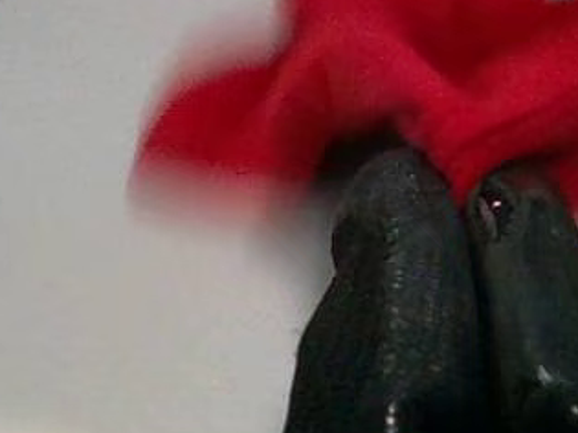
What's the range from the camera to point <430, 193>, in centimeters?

7.7 cm.

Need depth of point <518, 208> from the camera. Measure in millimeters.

71 mm.

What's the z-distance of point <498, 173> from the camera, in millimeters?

78 mm.

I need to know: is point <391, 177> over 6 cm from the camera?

Yes.

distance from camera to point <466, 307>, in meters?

0.064 m.

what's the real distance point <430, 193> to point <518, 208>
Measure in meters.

0.010 m.

